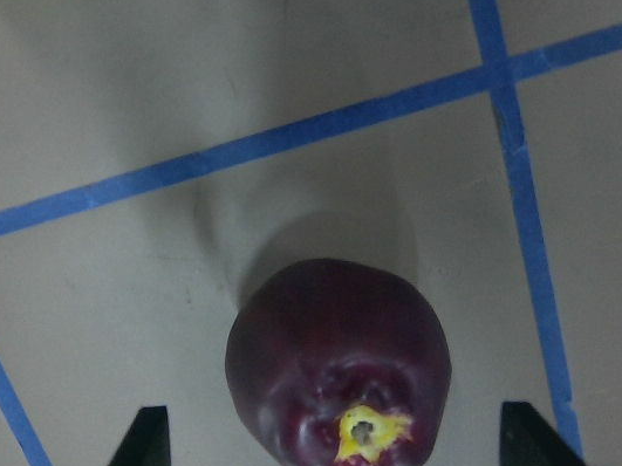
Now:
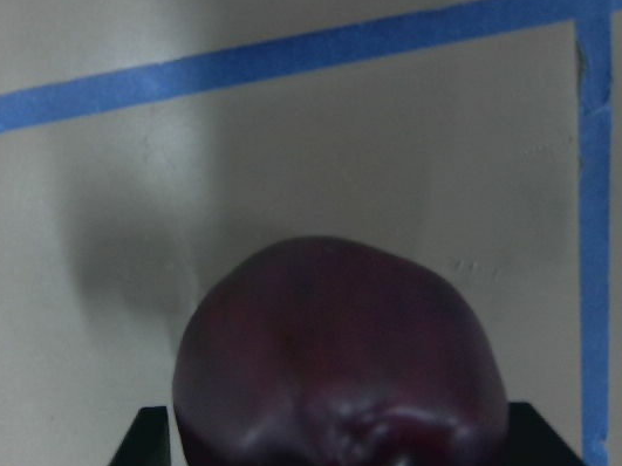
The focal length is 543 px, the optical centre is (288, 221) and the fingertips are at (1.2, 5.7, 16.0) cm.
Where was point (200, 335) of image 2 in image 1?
[239, 332]
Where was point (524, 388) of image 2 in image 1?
[497, 361]
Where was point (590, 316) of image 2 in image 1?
[540, 302]
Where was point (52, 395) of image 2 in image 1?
[140, 388]
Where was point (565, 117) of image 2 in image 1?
[493, 158]
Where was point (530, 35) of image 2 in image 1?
[456, 105]
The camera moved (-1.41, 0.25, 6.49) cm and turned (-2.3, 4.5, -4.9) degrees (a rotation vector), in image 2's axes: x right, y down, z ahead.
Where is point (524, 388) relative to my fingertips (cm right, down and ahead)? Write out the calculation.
In image 1: (497, 361)
Lens distortion: small
With the camera's turn undone = (497, 361) rotated by (2.3, -4.5, 4.9) degrees = (436, 350)
Disparity in x = 436 - 524 = -88 px
Pixels from centre = 436 - 288 = 148 px
Depth = (focal length * move right - pixels from centre * move ahead) / disparity = (543 * (-1.41) - 148 * 6.49) / (-88) = (-765.63 - 960.52) / (-88) = -1726.15 / (-88) = 19.6 cm
Right of the camera = (x - centre x) * depth / focal length = (524 - 288) * 19.6 / 543 = 8.5 cm
Down from the camera = (y - centre y) * depth / focal length = (388 - 221) * 19.6 / 543 = 6.0 cm
From the fingertips = (right, down, depth) - fingertips = (8.5, 6.0, 19.6) - (1.2, 5.7, 16.0) = (7.3, 0.3, 3.6) cm
Is that point where the fingertips would close? no
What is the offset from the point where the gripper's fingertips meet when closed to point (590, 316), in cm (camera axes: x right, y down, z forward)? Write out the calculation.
In image 1: (540, 302)
Lens distortion: small
With the camera's turn undone = (540, 302) rotated by (2.3, -4.5, 4.9) degrees = (482, 296)
Disparity in x = 482 - 590 = -108 px
Pixels from centre = 482 - 288 = 194 px
Depth = (focal length * move right - pixels from centre * move ahead) / disparity = (543 * (-1.41) - 194 * 6.49) / (-108) = (-765.63 - 1259.06) / (-108) = -2024.69 / (-108) = 18.7 cm
Right of the camera = (x - centre x) * depth / focal length = (590 - 288) * 18.7 / 543 = 10.4 cm
Down from the camera = (y - centre y) * depth / focal length = (316 - 221) * 18.7 / 543 = 3.3 cm
From the fingertips = (right, down, depth) - fingertips = (10.4, 3.3, 18.7) - (1.2, 5.7, 16.0) = (9.2, -2.4, 2.7) cm
Is that point where the fingertips would close? no
